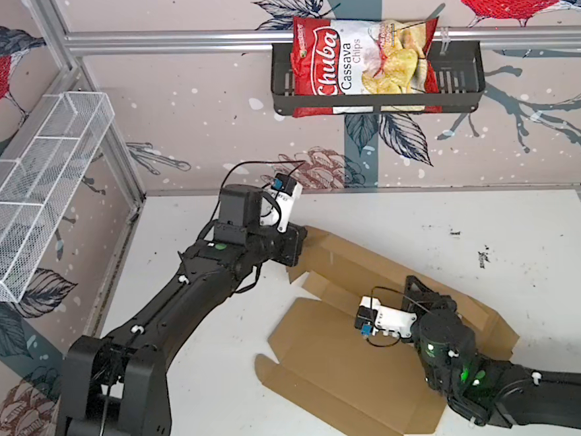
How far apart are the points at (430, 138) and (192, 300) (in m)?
0.792
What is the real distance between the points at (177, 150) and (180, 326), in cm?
75.9
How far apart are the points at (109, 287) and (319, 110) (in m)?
0.645
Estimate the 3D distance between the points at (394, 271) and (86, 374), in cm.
52.3
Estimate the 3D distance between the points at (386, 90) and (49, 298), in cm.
75.6
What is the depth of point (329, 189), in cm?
126.9
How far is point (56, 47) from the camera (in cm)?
93.2
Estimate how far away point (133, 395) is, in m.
0.452
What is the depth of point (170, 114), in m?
1.095
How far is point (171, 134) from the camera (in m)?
1.146
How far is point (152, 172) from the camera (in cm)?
123.1
